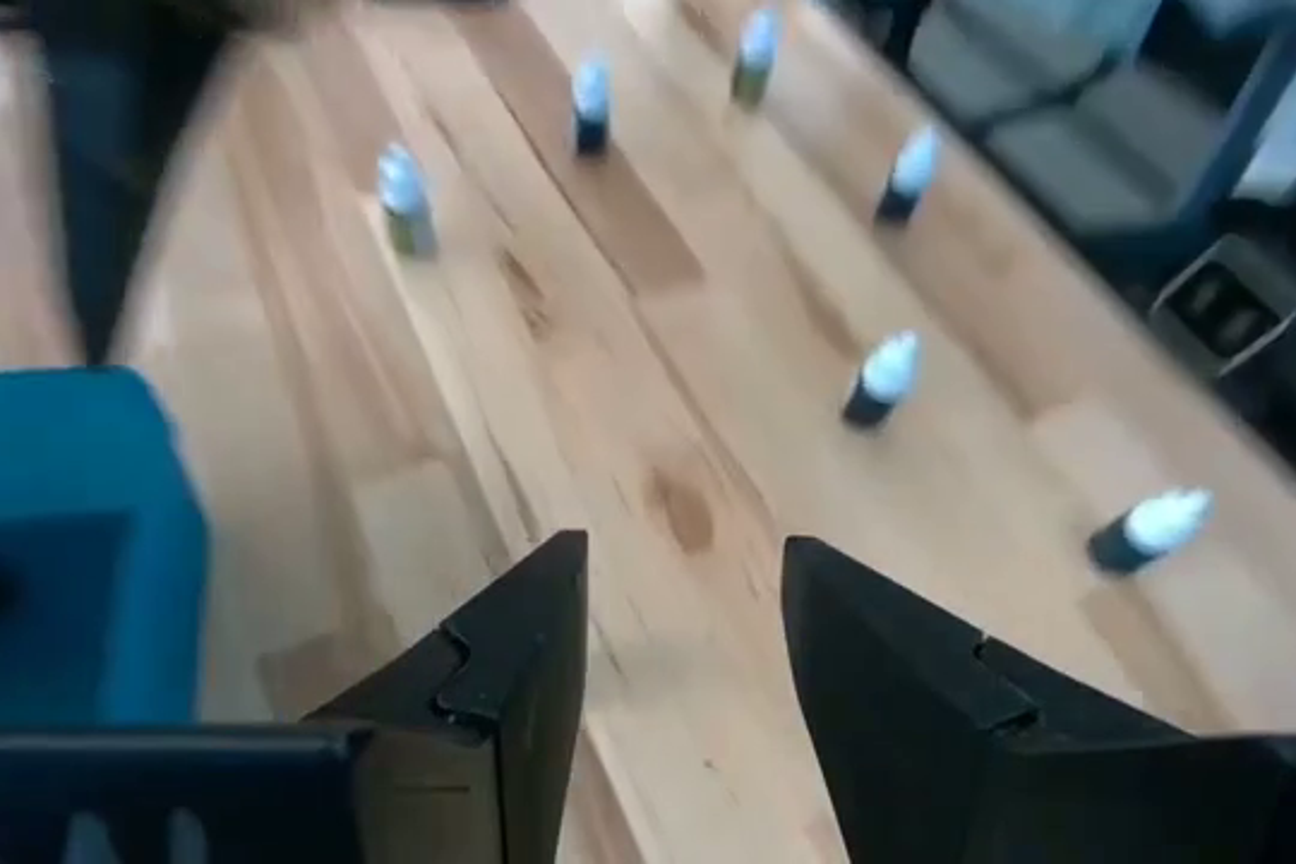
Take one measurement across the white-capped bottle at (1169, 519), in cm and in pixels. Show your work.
Physical size ~ 4.6 cm
Edges: (1092, 560), (1211, 498)
Size in pixels = sqrt((1211 - 1092)**2 + (560 - 498)**2) = 134 px
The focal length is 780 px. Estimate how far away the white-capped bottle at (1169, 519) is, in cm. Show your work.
Distance from the camera = focal length * physical size / size in pixels = 780 * 4.6 / 134 = 26.8 cm
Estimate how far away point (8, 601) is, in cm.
24.5
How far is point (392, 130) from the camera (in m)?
0.39
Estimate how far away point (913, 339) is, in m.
0.29
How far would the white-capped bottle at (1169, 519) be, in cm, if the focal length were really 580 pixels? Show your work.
Distance from the camera = focal length * physical size / size in pixels = 580 * 4.6 / 134 = 19.9 cm
